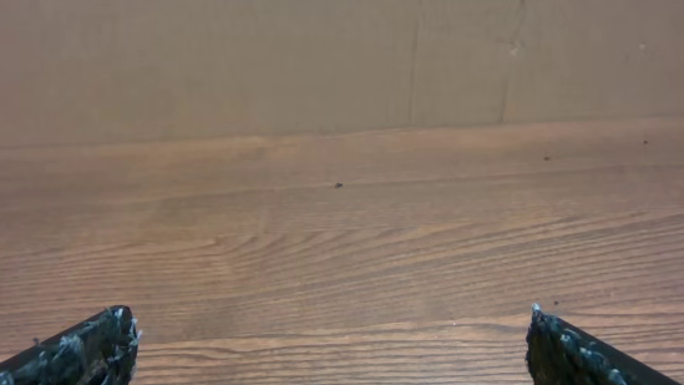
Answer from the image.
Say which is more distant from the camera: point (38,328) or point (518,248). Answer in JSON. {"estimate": "point (518,248)"}
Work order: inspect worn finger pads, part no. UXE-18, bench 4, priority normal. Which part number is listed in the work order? UXE-18
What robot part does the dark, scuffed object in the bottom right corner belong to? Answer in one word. Gripper
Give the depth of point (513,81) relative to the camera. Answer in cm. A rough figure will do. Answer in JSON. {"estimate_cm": 61}
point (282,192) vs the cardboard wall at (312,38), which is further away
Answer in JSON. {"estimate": "cardboard wall at (312,38)"}
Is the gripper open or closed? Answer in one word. Open
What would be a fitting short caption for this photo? Gripper over a bare wooden surface
